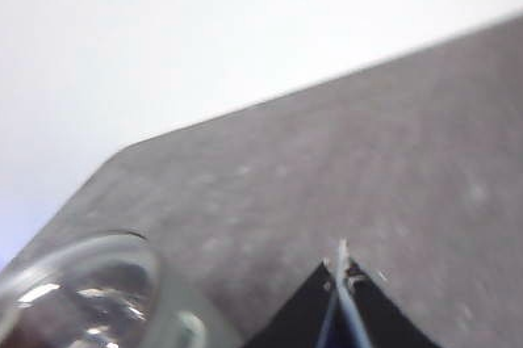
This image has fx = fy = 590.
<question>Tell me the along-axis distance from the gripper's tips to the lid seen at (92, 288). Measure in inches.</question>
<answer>The lid seen at (92, 288) is 11.4 in ahead.</answer>
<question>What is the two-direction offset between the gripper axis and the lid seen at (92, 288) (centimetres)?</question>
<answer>Move 19.5 cm to the left and 19.3 cm down.</answer>
